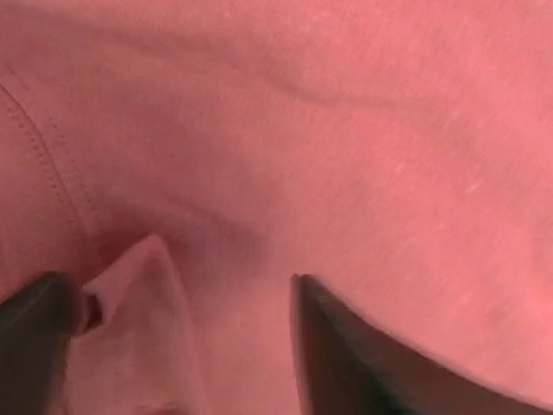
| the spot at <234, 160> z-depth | 16.4 centimetres. |
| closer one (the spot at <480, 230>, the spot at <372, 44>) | The spot at <372, 44>. |
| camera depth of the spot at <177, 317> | 16.7 centimetres. |
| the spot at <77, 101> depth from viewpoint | 14.6 centimetres. |
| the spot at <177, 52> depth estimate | 15.0 centimetres. |
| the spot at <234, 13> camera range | 15.2 centimetres. |
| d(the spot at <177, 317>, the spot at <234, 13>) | 8.2 centimetres. |
